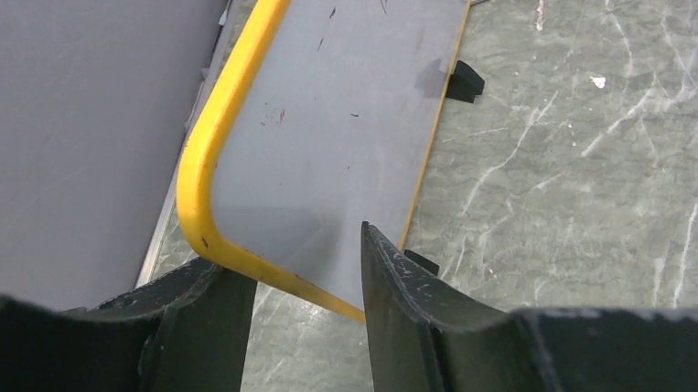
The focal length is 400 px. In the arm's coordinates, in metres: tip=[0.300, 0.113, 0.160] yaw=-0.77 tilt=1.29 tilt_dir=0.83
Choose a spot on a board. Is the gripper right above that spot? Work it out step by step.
Board: at (303, 164)
Spot straight below the gripper: (311, 231)
Error right in the image ≈ 0.002 m
Error up in the image ≈ 0.014 m
Image right, in the arm's axes = (cos(yaw), sin(yaw)) = (cos(-0.77), sin(-0.77)) = (0.718, -0.696)
Image up, in the arm's axes = (-sin(yaw), cos(yaw)) = (0.696, 0.718)
Move = error right · image right + error up · image up = 0.002 · (0.718, -0.696) + 0.014 · (0.696, 0.718) = (0.011, 0.009) m
New position = tip + move = (0.300, 0.113) + (0.011, 0.009) = (0.311, 0.122) m
Length of the move = √(0.011² + 0.009²) = 0.014 m
Lined up (within 0.02 m)? 0.014 < 0.02, so yes
